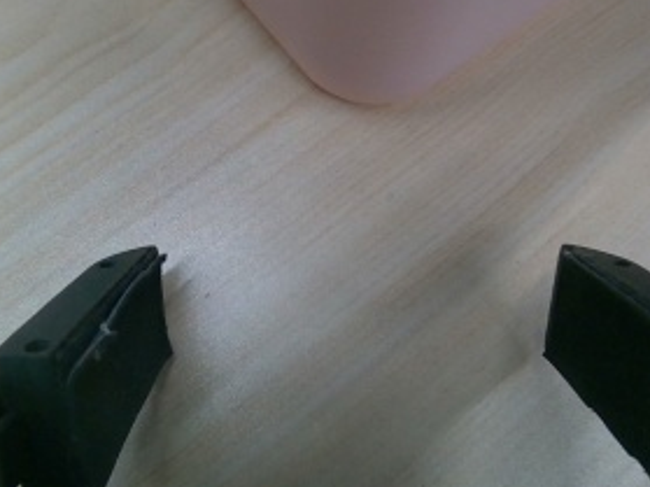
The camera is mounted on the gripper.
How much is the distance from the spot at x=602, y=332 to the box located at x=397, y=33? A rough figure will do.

6cm

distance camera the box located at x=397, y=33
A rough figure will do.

9cm

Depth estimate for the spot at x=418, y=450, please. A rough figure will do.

10cm

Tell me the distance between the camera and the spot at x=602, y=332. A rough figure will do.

8cm

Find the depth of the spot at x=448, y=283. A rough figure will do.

11cm

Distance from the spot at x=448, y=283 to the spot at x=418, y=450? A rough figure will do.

4cm

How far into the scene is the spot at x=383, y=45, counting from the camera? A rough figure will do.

10cm

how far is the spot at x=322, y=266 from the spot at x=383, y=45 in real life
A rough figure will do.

5cm

